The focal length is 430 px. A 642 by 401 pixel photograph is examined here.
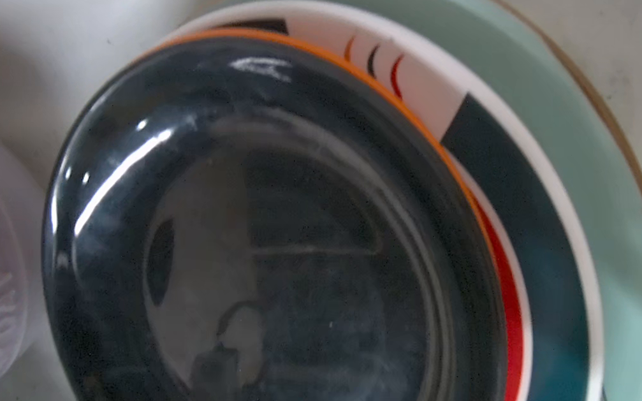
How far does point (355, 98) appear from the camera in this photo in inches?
4.17

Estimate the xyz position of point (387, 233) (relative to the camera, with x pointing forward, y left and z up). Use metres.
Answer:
(0.107, -0.017, -0.008)

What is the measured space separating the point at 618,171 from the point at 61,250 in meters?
0.163

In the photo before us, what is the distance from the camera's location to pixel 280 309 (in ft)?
0.411

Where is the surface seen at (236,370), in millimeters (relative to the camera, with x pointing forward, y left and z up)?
(135, 25, -50)

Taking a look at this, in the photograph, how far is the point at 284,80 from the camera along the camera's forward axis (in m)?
0.113

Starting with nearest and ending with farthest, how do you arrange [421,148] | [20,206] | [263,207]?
[421,148] → [263,207] → [20,206]

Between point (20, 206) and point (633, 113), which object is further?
point (20, 206)

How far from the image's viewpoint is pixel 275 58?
11.3 centimetres

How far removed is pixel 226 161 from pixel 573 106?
90mm

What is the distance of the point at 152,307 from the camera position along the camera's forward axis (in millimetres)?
144

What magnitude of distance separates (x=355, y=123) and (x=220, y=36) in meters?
0.040

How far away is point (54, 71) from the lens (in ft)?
0.659

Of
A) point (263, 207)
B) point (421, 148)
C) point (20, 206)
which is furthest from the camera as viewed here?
point (20, 206)

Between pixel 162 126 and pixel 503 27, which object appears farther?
pixel 162 126

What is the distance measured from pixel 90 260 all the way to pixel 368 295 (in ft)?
0.295

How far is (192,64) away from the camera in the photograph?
12.2cm

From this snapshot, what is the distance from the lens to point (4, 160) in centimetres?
18.9

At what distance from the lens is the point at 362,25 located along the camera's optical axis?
11.3 centimetres

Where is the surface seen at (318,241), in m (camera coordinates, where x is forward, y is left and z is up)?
(0.117, 0.000, -0.011)

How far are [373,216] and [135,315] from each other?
3.39 inches

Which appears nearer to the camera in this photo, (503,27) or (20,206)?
(503,27)

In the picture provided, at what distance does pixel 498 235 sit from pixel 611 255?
28mm
